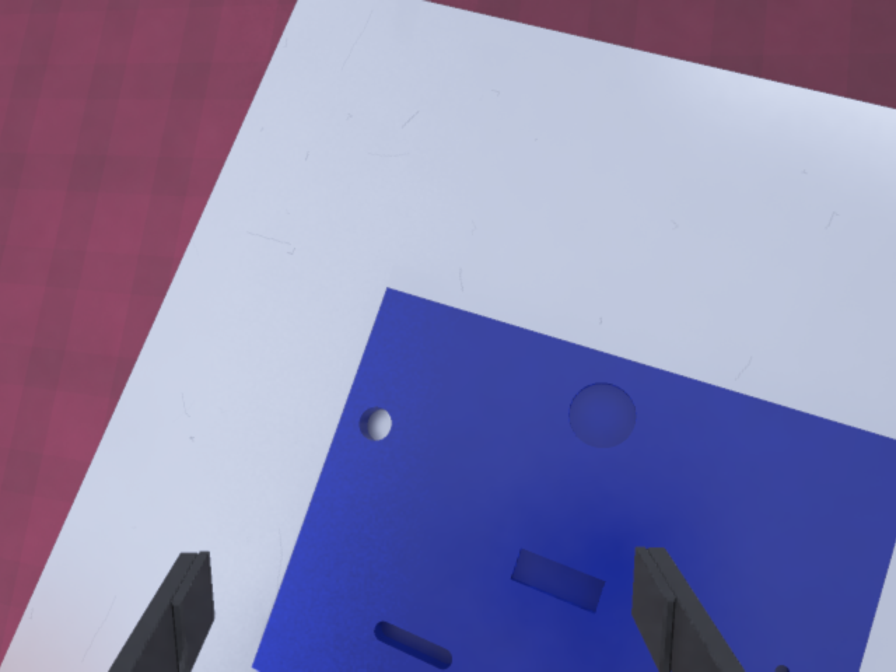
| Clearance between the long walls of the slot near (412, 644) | 7 mm |
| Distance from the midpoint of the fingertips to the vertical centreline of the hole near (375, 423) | 64 mm |
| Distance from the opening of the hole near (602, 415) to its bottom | 4 mm |
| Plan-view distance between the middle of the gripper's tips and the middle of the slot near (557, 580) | 20 mm |
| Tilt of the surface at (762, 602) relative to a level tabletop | 0° |
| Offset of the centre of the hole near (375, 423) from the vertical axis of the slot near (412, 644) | 77 mm |
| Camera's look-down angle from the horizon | 73° |
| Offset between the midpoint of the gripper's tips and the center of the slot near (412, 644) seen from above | 51 mm |
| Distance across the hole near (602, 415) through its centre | 22 mm |
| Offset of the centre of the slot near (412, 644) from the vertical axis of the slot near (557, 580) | 55 mm |
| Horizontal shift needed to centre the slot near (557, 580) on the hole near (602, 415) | 57 mm |
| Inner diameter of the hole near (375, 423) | 12 mm |
